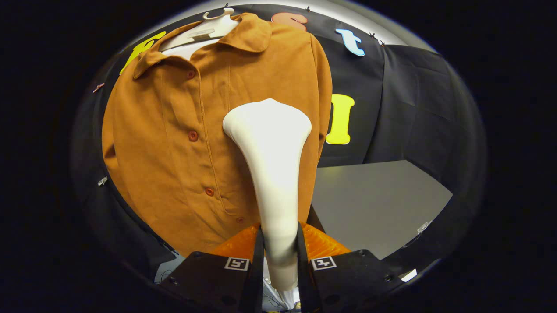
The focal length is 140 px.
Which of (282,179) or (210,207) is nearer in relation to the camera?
(282,179)

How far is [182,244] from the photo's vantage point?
0.204m

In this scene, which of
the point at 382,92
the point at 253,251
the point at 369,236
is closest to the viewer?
the point at 253,251

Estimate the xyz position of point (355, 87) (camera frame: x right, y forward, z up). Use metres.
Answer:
(0.450, 0.665, 0.477)

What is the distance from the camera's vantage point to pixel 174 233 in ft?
0.639

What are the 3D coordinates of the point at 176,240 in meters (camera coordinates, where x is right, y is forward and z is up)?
(-0.230, 0.200, -0.211)

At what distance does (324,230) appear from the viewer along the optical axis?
7.41 inches

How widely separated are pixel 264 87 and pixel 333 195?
0.844 feet

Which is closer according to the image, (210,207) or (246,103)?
(246,103)

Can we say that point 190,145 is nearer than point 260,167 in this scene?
No

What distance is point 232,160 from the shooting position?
189 millimetres

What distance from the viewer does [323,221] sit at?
0.208 m

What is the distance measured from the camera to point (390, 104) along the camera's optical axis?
2.278 ft

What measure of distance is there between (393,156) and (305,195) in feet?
3.104

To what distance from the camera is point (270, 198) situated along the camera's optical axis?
0.381ft

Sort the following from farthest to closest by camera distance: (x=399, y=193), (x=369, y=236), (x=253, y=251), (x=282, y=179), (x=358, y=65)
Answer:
(x=358, y=65), (x=399, y=193), (x=369, y=236), (x=282, y=179), (x=253, y=251)

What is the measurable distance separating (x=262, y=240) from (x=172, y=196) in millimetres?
183

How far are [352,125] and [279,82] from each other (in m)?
0.770

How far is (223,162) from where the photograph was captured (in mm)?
187

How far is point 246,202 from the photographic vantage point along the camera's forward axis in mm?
213

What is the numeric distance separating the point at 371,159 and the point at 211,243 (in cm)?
109.0

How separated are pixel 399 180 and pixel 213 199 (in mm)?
464

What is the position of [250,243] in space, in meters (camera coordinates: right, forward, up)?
(-0.023, 0.092, -0.078)
